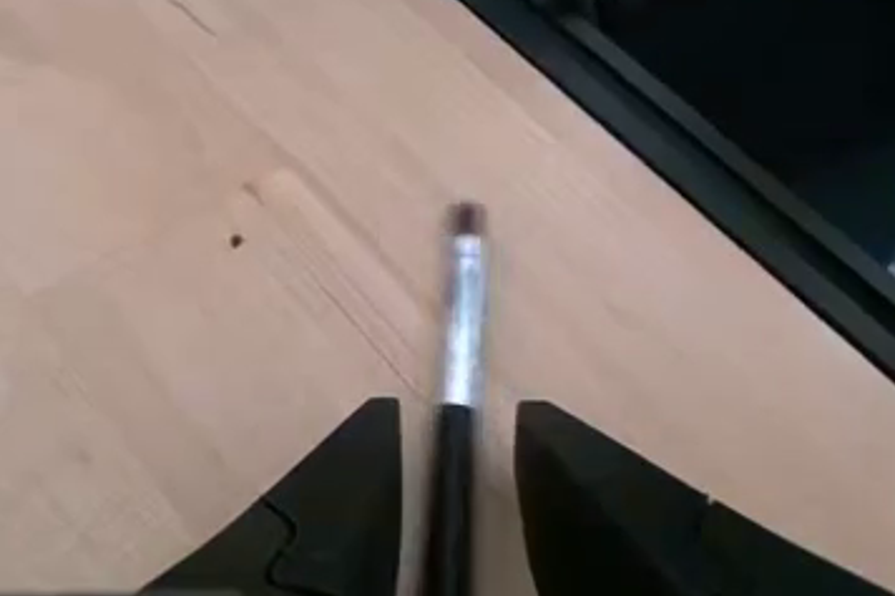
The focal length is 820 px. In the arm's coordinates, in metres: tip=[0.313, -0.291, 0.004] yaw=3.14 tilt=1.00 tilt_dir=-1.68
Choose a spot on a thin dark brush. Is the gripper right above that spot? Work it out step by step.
Thin dark brush: pixel (456, 368)
Spot straight below the gripper: (455, 455)
Offset right in the image ≈ 0.001 m
Offset up in the image ≈ 0.014 m
Image right, in the arm's axes = (cos(yaw), sin(yaw)) = (cos(3.14), sin(3.14)) = (-1.000, 0.002)
Image up, in the arm's axes = (-sin(yaw), cos(yaw)) = (-0.002, -1.000)
Move = offset right × image right + offset up × image up = 0.001 × (-1.000, 0.002) + 0.014 × (-0.002, -1.000) = (-0.001, -0.014) m
Goal = tip + move = (0.313, -0.291) + (-0.001, -0.014) = (0.312, -0.305) m
Length of the move = √((-0.001)² + (-0.014)²) = 0.014 m
Lined up (within 0.02 m)? 0.014 < 0.02, so yes
